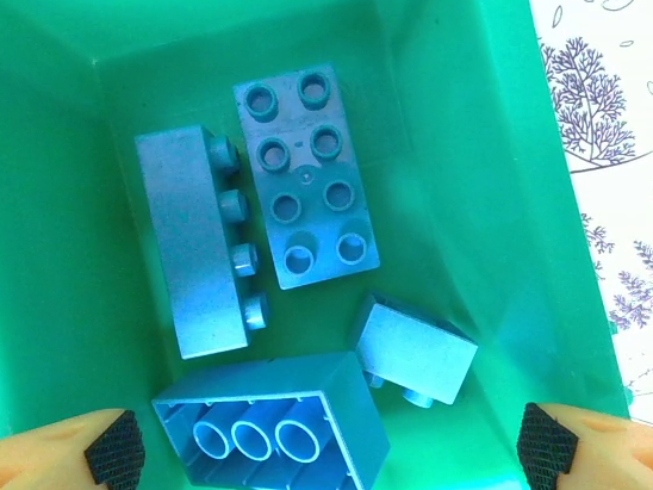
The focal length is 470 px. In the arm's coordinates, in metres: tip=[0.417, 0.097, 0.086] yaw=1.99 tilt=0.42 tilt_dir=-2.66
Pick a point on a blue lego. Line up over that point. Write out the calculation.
Blue lego: at (275, 425)
Spot straight below the gripper: (332, 401)
Error right in the image: about -0.014 m
Error up in the image: about -0.007 m
Image right, in the arm's axes = (cos(yaw), sin(yaw)) = (cos(1.99), sin(1.99)) = (-0.407, 0.913)
Image up, in the arm's axes = (-sin(yaw), cos(yaw)) = (-0.913, -0.407)
Move = error right * image right + error up * image up = -0.014 * (-0.407, 0.913) + (-0.007) * (-0.913, -0.407) = (0.012, -0.010) m
Target = tip + move = (0.417, 0.097) + (0.012, -0.010) = (0.429, 0.087) m
Distance to move = sqrt(0.012^2 + (-0.010)^2) = 0.016 m
Lined up before the move (within 0.02 m)? 0.016 < 0.02, so yes
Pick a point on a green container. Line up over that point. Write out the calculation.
Green container: at (68, 60)
Spot straight below the gripper: (332, 401)
Error right in the image: about -0.080 m
Error up in the image: about 0.095 m
Image right, in the arm's axes = (cos(yaw), sin(yaw)) = (cos(1.99), sin(1.99)) = (-0.407, 0.913)
Image up, in the arm's axes = (-sin(yaw), cos(yaw)) = (-0.913, -0.407)
Move = error right * image right + error up * image up = -0.080 * (-0.407, 0.913) + 0.095 * (-0.913, -0.407) = (-0.054, -0.112) m
Target = tip + move = (0.417, 0.097) + (-0.054, -0.112) = (0.363, -0.015) m
Distance to move = sqrt((-0.054)^2 + (-0.112)^2) = 0.124 m
Lined up before the move (within 0.02 m)? 0.124 >= 0.02, so no
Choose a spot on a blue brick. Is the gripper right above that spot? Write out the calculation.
Blue brick: at (187, 162)
Spot straight below the gripper: (332, 401)
Error right in the image: about -0.039 m
Error up in the image: about 0.060 m
Image right, in the arm's axes = (cos(yaw), sin(yaw)) = (cos(1.99), sin(1.99)) = (-0.407, 0.913)
Image up, in the arm's axes = (-sin(yaw), cos(yaw)) = (-0.913, -0.407)
Move = error right * image right + error up * image up = -0.039 * (-0.407, 0.913) + 0.060 * (-0.913, -0.407) = (-0.039, -0.060) m
Target = tip + move = (0.417, 0.097) + (-0.039, -0.060) = (0.378, 0.037) m
Distance to move = sqrt((-0.039)^2 + (-0.060)^2) = 0.072 m
Lined up (within 0.02 m)? 0.072 >= 0.02, so no
